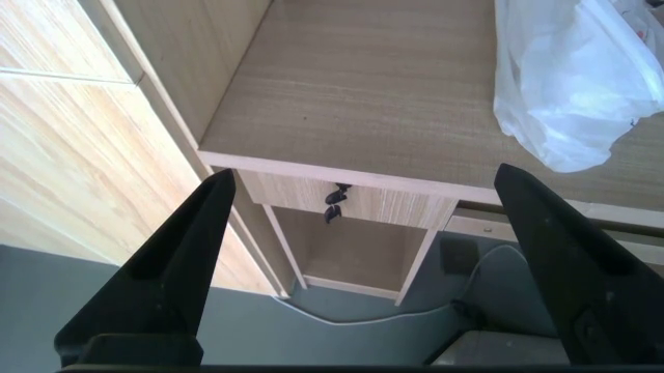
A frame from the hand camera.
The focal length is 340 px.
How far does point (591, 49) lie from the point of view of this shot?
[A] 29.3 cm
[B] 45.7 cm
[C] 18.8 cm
A
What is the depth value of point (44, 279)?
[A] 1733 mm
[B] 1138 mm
B
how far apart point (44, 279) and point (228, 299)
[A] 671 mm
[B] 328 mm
A
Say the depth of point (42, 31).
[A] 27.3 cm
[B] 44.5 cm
A
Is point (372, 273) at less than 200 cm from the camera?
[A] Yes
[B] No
A
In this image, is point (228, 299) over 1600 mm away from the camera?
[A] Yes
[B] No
B
